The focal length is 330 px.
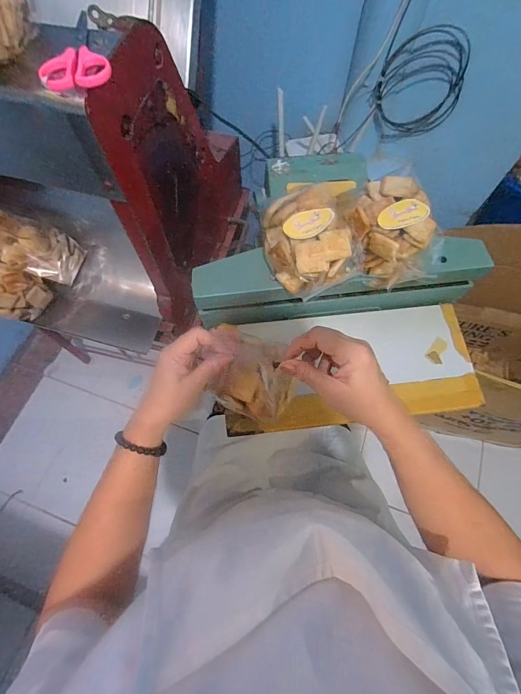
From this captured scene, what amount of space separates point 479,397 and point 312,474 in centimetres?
32.1

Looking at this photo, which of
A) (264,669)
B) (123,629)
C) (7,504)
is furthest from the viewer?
(7,504)

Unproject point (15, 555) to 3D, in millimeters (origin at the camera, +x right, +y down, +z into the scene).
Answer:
(-775, 659, 1054)

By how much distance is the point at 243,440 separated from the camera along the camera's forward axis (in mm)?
704

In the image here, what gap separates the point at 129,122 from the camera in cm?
40.8

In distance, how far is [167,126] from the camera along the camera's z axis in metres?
0.497

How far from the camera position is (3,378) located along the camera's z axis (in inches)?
49.65

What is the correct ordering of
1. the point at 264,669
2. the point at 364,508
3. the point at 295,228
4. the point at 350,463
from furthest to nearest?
the point at 350,463 > the point at 364,508 > the point at 295,228 > the point at 264,669

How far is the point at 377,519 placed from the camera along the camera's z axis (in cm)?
54.6

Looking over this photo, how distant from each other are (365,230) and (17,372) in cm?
139.4

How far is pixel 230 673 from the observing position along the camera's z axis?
0.193 meters

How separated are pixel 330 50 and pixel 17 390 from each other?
4.882 feet

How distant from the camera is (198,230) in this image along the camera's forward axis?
73.8 centimetres

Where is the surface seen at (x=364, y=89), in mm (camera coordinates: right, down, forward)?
(232, -571, 741)

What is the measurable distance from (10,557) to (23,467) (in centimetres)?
27.5

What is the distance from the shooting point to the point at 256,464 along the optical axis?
66.9 centimetres

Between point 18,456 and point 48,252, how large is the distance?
0.893m

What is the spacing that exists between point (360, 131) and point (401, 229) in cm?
54.5

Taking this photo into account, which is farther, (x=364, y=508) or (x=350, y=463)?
(x=350, y=463)

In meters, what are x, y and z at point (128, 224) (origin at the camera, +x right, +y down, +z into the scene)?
(-0.193, -0.179, 0.486)

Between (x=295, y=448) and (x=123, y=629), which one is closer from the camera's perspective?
(x=123, y=629)

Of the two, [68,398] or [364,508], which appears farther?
[68,398]

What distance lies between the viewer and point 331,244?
40.2 centimetres
